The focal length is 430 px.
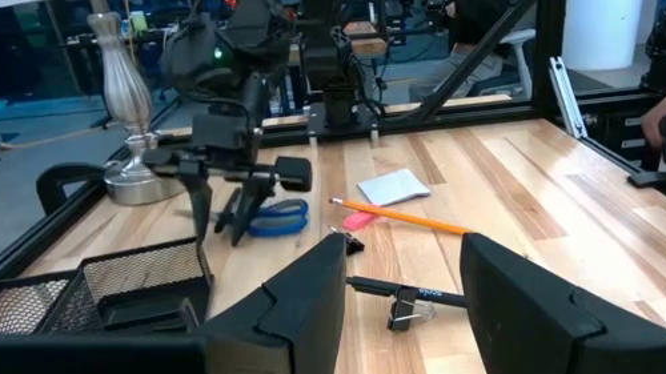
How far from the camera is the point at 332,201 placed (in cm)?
54.0

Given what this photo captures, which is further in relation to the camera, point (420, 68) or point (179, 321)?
point (420, 68)

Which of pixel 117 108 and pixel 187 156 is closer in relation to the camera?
pixel 187 156

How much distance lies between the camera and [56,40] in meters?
4.080

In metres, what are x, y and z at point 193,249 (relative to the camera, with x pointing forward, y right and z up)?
(0.404, -0.126, -0.057)

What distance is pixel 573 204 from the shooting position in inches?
18.62

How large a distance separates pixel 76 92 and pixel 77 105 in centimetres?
12.7

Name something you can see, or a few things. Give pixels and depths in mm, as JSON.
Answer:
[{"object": "blue-handled scissors", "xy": [279, 214], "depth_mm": 508}]

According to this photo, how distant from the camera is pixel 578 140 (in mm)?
641

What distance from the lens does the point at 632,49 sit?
3699 mm

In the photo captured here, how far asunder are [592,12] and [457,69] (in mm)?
3750

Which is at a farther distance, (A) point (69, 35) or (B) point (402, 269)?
(A) point (69, 35)

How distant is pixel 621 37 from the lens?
3.638m

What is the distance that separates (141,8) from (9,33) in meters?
1.293

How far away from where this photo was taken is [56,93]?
4312 millimetres

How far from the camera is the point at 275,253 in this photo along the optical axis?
46.1 cm

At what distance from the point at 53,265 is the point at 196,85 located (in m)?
0.256

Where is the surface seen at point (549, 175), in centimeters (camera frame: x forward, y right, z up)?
(54.5, 28.5, 1.6)
